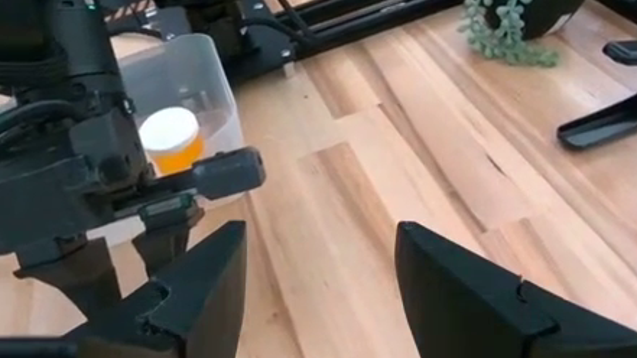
please estimate depth for point <321, 9>
In inches, please. Answer in a sentence.
Answer:
The distance between the camera and point <321, 9> comes out to 20 inches.
Looking at this photo, what's the depth of point <480, 5>? In inches, please. Answer in a sentence.
Answer:
In camera coordinates, point <480, 5> has a depth of 17 inches.
Calculate the distance from point <321, 9> to point <566, 273>. In inches, please. Answer in a sentence.
Answer:
The direct distance between point <321, 9> and point <566, 273> works out to 14 inches.
Quick sanity check: point <103, 81> more than 17 inches out from the camera? True or false?
Answer:
False.
